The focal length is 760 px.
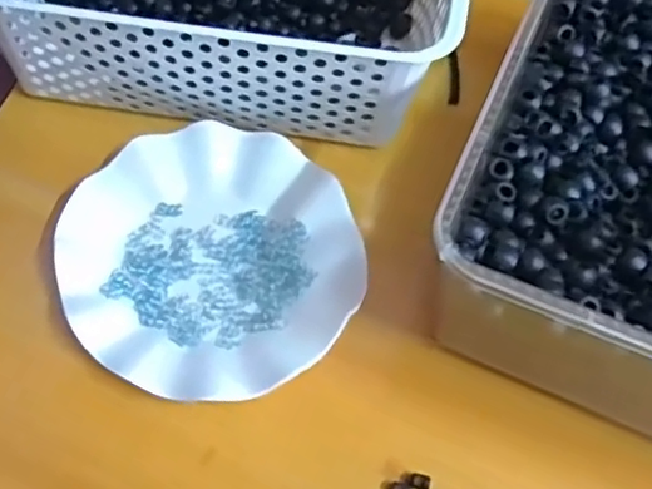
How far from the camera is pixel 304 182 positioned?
19.70 inches

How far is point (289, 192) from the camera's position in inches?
19.75

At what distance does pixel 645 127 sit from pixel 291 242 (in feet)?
0.71

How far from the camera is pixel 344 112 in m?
0.49

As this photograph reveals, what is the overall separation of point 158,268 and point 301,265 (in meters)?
0.09

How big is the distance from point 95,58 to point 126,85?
0.03 meters

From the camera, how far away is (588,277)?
0.41 metres

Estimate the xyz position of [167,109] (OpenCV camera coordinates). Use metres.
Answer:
(-0.110, -0.092, 0.513)

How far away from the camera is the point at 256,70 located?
1.519 feet

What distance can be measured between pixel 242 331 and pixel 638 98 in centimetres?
27.5

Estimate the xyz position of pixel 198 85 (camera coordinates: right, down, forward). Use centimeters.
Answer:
(-8.3, -10.1, 48.1)

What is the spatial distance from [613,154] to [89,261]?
0.32 metres

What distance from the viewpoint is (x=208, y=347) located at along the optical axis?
18.00 inches

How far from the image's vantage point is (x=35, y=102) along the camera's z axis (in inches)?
20.48

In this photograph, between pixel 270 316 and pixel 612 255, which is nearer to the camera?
pixel 612 255

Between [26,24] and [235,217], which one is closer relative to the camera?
[26,24]

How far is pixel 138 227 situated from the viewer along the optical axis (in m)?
0.49

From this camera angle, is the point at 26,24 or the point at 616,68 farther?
the point at 616,68

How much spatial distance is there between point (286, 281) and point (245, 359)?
2.24 inches

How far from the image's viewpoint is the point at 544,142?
0.46 metres

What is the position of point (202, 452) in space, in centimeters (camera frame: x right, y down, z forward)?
(-7.3, 12.1, 43.6)
